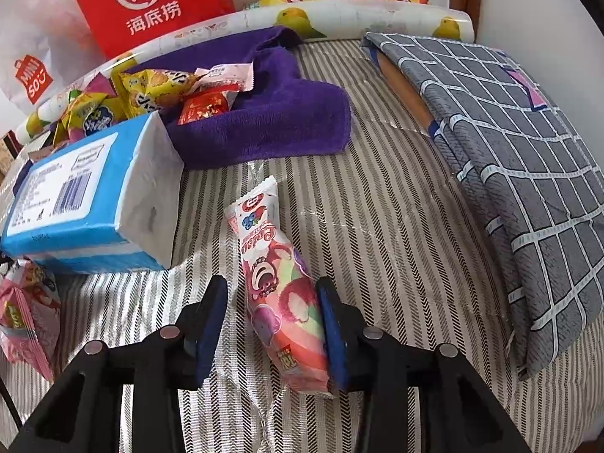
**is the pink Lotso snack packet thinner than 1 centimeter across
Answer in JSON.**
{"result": false}

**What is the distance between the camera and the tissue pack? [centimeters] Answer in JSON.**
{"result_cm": 11.1}

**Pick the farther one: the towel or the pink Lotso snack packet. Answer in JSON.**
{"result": "towel"}

